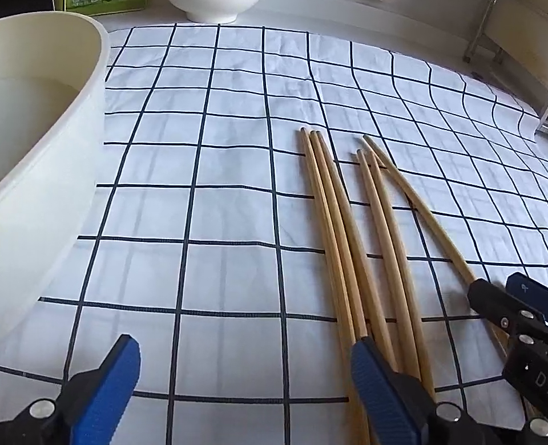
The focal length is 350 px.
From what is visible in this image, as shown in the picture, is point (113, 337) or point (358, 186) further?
point (358, 186)

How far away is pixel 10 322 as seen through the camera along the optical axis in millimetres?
112

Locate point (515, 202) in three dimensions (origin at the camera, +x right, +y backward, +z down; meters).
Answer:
(0.219, -0.261, -0.022)

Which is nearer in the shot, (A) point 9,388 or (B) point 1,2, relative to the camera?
(A) point 9,388

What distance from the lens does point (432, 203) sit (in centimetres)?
23.2

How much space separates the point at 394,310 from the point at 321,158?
0.359 ft

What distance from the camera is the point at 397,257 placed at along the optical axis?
191 millimetres

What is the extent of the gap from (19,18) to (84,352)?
254mm

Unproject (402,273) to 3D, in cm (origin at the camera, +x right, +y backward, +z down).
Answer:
(7.2, -18.4, 2.7)

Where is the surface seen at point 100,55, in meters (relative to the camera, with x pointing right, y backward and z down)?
(-0.079, -0.136, -0.080)

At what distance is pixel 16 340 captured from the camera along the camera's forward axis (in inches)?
4.80

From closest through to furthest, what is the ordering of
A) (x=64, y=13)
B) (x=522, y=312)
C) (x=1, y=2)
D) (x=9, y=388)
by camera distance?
(x=9, y=388)
(x=522, y=312)
(x=64, y=13)
(x=1, y=2)

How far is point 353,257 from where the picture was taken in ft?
0.611

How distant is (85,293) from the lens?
146 millimetres

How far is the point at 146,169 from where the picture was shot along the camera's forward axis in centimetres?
20.4

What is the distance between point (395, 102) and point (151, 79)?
232 millimetres

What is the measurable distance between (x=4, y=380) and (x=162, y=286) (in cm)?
9.0

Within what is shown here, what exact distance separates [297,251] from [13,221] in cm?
13.4

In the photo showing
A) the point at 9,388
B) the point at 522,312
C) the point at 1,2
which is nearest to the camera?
the point at 9,388

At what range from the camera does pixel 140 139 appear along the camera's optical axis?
0.220 metres

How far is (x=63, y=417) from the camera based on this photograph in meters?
0.062

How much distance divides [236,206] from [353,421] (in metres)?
0.126
